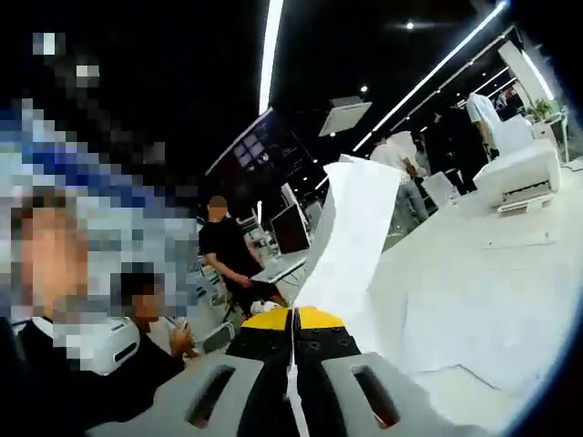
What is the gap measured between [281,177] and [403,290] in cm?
71.6

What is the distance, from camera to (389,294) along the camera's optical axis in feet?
1.456

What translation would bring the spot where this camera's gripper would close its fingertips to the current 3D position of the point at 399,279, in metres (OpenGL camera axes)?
(0.310, -0.116, -0.364)

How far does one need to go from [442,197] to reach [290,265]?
1.374m

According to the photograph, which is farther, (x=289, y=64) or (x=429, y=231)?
(x=289, y=64)

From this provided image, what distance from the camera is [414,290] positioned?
385 mm

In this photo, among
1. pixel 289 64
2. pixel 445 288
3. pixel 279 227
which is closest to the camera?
pixel 445 288

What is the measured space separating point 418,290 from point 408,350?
197mm

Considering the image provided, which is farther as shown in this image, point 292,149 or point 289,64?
point 289,64

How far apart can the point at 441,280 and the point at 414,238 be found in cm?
43.2

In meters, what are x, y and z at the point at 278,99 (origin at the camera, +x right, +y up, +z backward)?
(-0.200, 1.783, -2.393)

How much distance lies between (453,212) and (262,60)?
1.861 metres

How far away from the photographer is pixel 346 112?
109.26 inches

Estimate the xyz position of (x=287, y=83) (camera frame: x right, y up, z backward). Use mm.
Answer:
(-63, 1891, -2125)

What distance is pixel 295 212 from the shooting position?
0.889m

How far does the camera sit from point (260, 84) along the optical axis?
1.592 meters

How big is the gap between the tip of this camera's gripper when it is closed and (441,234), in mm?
723

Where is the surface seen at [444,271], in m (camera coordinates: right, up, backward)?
(0.395, -0.129, -0.367)

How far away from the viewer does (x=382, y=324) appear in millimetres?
341

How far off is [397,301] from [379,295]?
8.2cm

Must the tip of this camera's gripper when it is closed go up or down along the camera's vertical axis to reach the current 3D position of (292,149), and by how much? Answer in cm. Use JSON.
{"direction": "up", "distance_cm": 38.2}

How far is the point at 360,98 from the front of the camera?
2674mm

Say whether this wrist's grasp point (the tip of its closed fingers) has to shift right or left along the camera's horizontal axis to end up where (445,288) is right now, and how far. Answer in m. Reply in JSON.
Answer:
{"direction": "right", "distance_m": 0.334}

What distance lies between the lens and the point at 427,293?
0.339 metres

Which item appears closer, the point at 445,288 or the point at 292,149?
the point at 445,288

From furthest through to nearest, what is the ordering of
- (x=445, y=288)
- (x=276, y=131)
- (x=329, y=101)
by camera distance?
1. (x=329, y=101)
2. (x=276, y=131)
3. (x=445, y=288)

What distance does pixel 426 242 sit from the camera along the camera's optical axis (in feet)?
1.982
